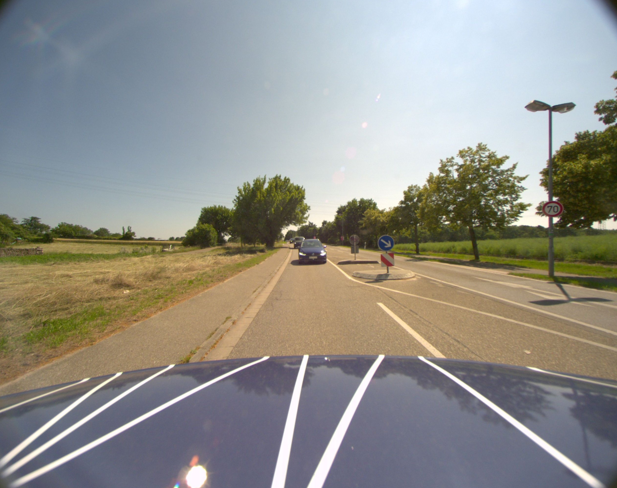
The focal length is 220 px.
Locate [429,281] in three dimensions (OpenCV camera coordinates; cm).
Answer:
(457, 141, 855)

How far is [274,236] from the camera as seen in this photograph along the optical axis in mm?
42889

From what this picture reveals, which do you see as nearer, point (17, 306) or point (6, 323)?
point (6, 323)

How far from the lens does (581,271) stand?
540 inches

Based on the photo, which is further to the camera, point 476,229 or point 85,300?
point 476,229

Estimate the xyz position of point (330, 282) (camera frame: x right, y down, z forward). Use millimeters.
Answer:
(841, 1495, 8707)

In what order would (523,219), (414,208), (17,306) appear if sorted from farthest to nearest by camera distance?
(414,208) → (523,219) → (17,306)

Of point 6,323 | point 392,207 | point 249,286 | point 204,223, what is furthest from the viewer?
point 204,223

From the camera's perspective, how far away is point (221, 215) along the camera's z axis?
6388 cm

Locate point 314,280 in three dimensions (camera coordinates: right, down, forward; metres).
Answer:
(0.20, 1.49, 9.04)

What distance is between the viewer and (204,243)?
56.4 m

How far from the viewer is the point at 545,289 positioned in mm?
6825

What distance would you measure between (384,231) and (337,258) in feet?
67.4

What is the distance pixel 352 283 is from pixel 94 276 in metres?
12.6

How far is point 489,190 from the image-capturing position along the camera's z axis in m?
16.4

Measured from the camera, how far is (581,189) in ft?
26.3

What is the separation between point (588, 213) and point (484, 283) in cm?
467

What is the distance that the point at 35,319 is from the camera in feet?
14.2

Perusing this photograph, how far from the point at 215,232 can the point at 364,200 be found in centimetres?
3813

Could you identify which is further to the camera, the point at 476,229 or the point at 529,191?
the point at 476,229

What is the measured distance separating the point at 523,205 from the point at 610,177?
8.71 m

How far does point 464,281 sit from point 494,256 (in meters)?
21.0

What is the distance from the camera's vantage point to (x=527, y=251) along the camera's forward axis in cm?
2043
